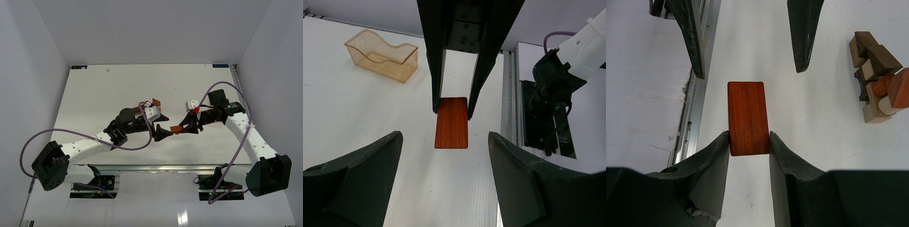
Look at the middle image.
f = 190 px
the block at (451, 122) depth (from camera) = 179 mm.
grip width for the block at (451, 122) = 30 mm.
